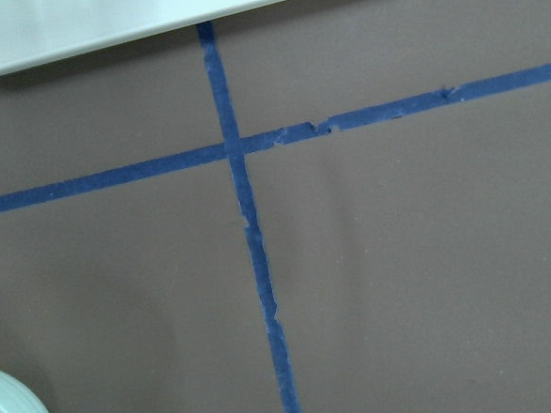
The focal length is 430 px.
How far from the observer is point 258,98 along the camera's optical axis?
260 mm

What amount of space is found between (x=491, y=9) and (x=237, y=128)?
6.52 inches

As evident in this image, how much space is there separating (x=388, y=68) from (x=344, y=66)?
26 millimetres

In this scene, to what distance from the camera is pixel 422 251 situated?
0.256m

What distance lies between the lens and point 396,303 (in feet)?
0.840

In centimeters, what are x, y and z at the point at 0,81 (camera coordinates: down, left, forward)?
(-7.7, 16.8, 26.7)

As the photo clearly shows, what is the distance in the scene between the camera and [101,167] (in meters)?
0.264

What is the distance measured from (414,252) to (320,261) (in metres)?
0.056

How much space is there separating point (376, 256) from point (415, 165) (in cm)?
5.9

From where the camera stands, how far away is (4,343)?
0.266 m

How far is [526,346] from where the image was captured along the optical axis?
0.253 metres

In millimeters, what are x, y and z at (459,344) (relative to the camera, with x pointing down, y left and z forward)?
(82, -108, 255)

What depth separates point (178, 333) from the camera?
261mm

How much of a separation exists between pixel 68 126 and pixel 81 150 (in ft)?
0.056

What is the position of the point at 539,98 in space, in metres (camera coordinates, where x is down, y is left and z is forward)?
(-0.064, -0.155, 0.253)

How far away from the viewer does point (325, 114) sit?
258 mm

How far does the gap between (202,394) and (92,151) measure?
16.1cm

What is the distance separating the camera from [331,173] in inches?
10.15
